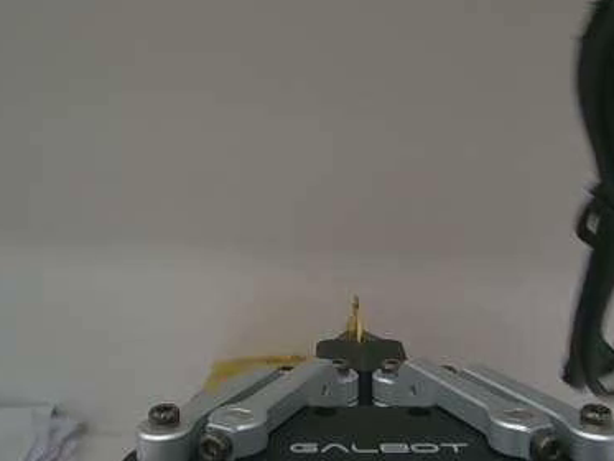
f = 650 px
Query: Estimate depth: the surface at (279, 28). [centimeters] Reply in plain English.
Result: Roughly 40.5cm from the viewpoint.
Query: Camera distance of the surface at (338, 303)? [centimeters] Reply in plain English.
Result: Looks like 44.1cm.
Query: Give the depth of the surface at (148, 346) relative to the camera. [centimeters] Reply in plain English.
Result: Looks like 46.3cm.
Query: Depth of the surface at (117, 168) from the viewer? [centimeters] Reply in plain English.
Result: Roughly 43.8cm.
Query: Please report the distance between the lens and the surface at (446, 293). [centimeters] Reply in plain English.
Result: It's about 43.1cm away.
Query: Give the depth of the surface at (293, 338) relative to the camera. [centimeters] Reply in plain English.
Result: Its depth is about 45.1cm.
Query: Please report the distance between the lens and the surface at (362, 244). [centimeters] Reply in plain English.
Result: Somewhere near 43.0cm.
